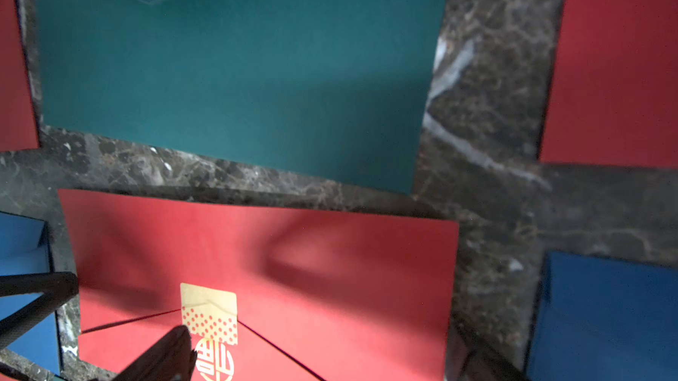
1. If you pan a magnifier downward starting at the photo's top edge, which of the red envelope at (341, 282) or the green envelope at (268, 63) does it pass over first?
The green envelope
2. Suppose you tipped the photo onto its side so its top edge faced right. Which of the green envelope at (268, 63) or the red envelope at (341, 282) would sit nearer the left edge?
The red envelope
